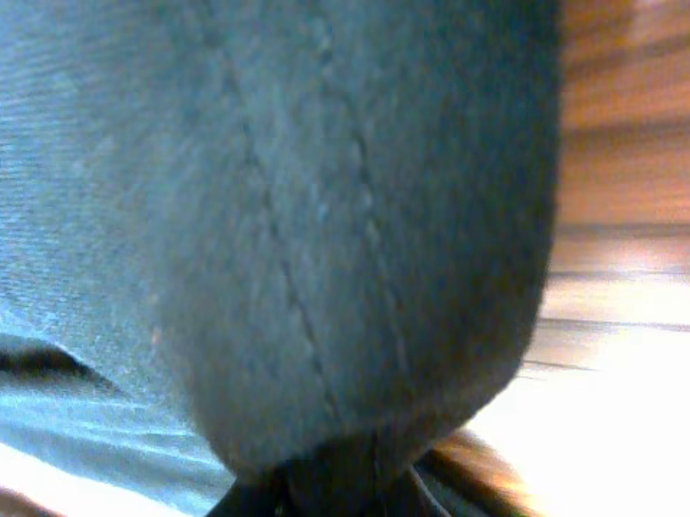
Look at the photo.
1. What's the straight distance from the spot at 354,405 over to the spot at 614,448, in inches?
1.8
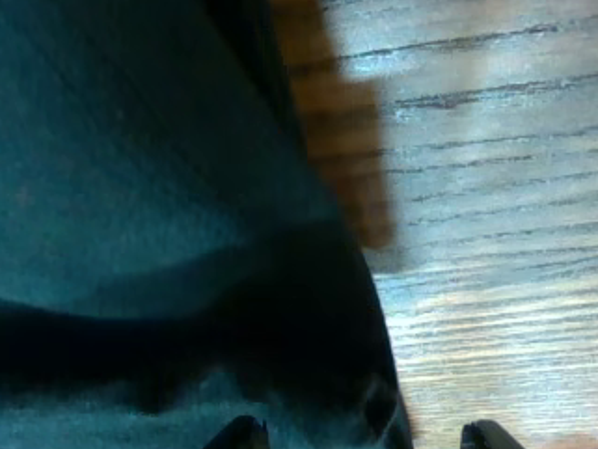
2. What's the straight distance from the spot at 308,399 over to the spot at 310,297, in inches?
1.1
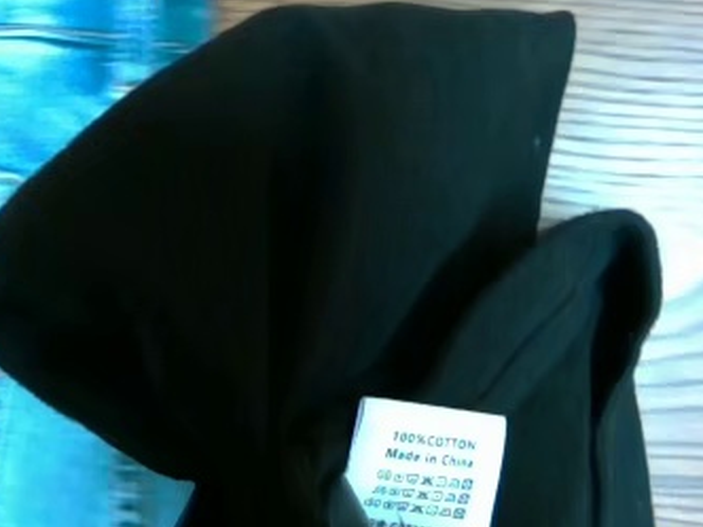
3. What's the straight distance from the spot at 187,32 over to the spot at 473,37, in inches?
3.6
